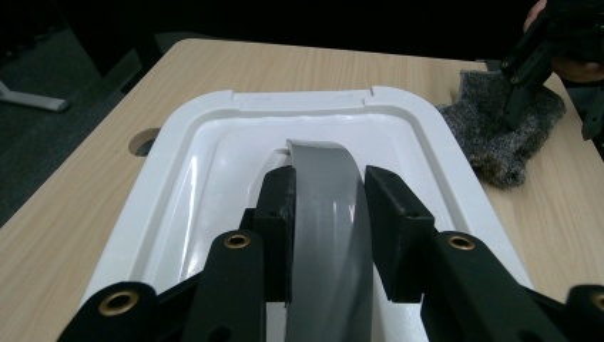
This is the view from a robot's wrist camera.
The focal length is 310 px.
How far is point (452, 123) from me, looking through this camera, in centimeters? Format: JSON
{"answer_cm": 30.5}
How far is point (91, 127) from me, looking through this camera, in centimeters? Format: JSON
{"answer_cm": 141.5}
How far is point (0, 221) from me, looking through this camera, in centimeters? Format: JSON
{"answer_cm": 110.8}
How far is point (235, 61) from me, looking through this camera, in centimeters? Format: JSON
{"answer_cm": 48.7}
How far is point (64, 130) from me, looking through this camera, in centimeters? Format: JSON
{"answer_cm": 141.0}
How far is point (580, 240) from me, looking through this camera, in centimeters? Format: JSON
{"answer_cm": 27.8}
